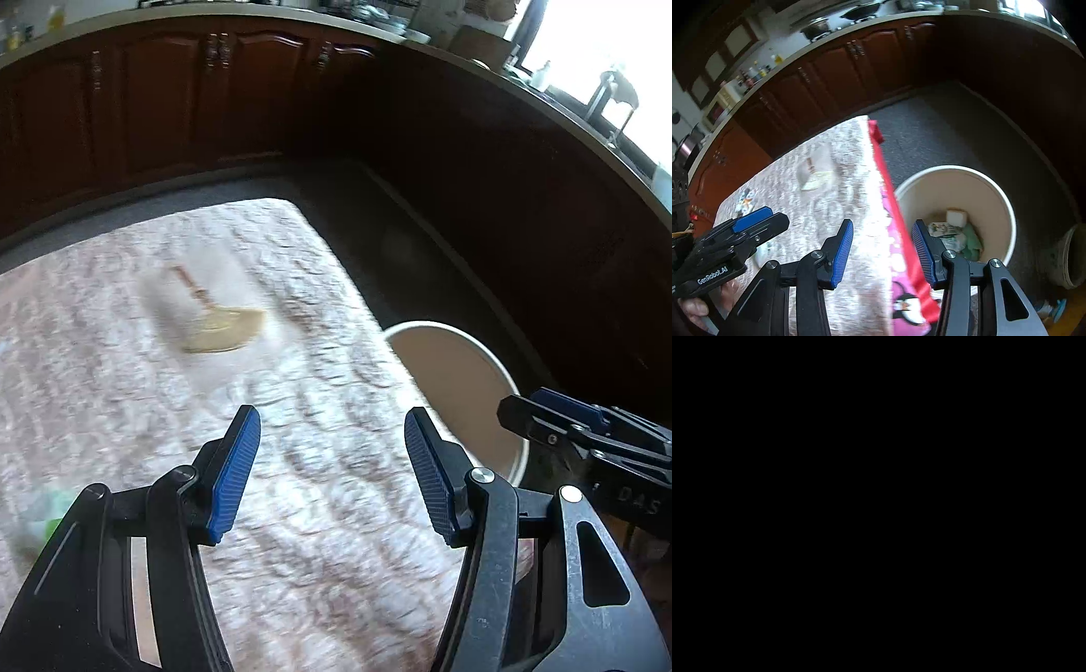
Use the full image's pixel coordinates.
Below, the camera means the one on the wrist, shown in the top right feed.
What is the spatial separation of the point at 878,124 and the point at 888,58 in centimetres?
56.9

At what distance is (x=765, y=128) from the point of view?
1.104 meters

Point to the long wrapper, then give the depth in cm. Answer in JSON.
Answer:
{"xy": [942, 230], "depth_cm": 41.5}

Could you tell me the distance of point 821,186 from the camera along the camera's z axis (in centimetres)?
29.1

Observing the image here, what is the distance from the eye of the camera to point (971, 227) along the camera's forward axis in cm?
40.4

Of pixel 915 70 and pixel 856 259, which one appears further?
pixel 915 70

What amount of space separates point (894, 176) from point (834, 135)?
23.14 inches

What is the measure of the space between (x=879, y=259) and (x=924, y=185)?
22.6 cm

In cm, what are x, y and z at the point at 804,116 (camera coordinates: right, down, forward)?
(-65.0, -57.9, 116.8)

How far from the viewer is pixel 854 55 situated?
0.886m

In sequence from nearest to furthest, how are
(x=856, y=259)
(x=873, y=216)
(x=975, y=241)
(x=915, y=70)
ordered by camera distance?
1. (x=856, y=259)
2. (x=873, y=216)
3. (x=975, y=241)
4. (x=915, y=70)

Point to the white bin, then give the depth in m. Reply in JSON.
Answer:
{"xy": [1005, 206], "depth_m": 0.247}

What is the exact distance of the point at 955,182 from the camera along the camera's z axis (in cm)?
33.9

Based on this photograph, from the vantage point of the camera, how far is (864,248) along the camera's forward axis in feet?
0.601

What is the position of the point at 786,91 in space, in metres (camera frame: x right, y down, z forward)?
(-0.732, -0.722, 0.937)

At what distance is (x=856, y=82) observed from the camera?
107.7 centimetres

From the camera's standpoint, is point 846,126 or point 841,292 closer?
point 841,292

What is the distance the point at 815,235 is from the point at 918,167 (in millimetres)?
767

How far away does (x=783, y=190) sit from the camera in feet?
1.090

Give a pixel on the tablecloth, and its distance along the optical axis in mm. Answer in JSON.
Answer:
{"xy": [837, 196], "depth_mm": 262}
